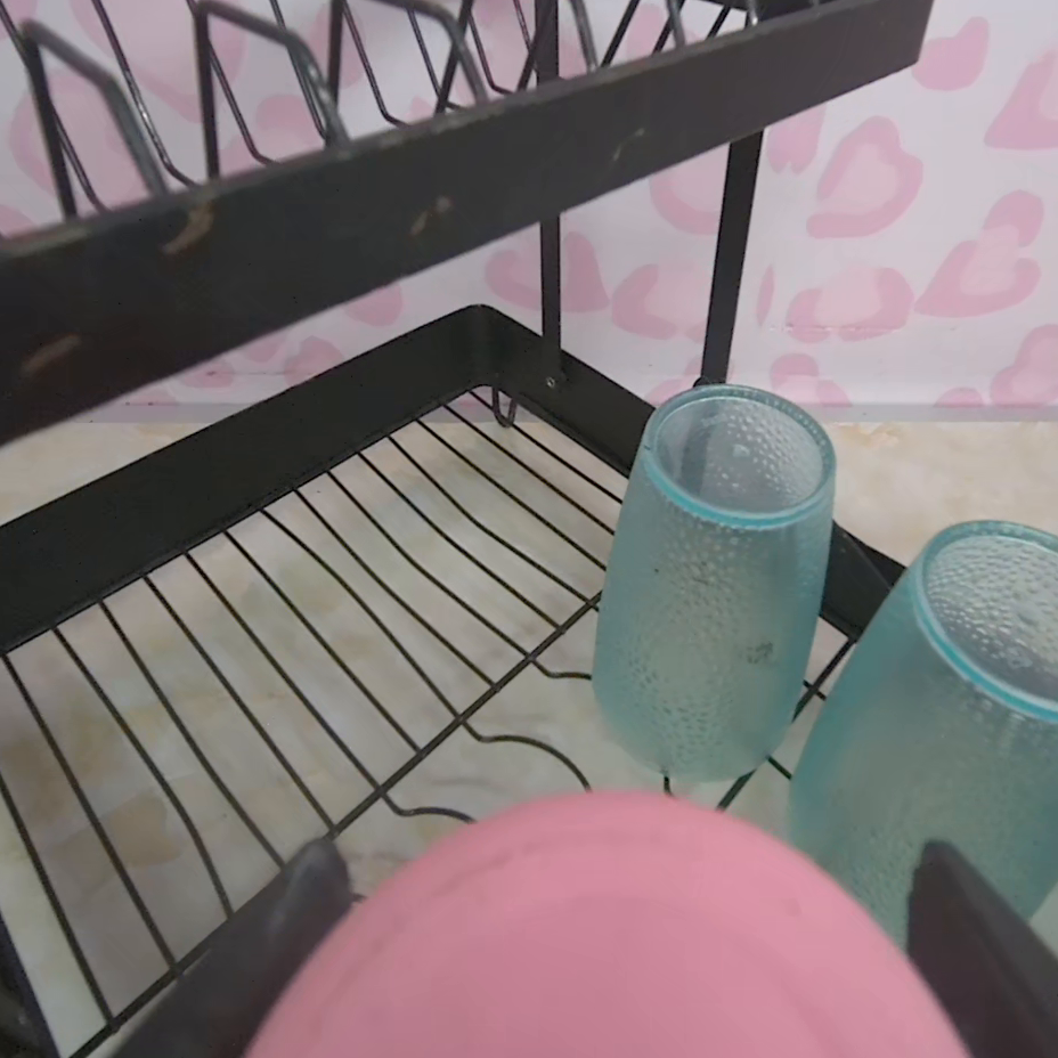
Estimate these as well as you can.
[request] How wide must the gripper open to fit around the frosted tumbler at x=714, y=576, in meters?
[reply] About 0.07 meters across.
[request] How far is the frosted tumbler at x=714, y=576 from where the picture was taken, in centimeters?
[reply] That's 22 centimeters.
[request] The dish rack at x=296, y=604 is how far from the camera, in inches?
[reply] Around 13 inches.
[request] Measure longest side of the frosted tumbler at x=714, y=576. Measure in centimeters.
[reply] 13 centimeters.
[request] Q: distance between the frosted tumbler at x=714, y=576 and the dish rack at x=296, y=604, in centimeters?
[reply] ~20 centimeters
